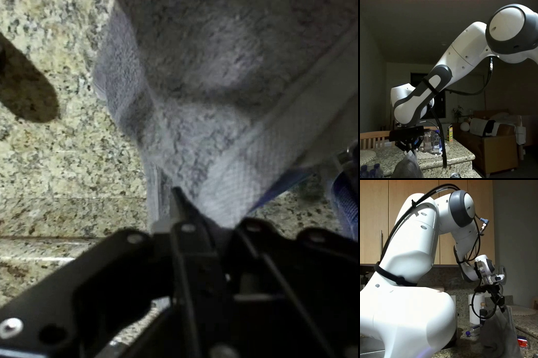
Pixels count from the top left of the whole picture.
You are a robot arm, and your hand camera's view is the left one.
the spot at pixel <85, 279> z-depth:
9.8 centimetres.
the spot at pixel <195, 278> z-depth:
9.5 centimetres.
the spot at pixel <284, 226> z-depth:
52.1 centimetres.
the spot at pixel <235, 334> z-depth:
7.6 centimetres.
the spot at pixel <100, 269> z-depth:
10.4 centimetres.
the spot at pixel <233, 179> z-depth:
13.4 centimetres.
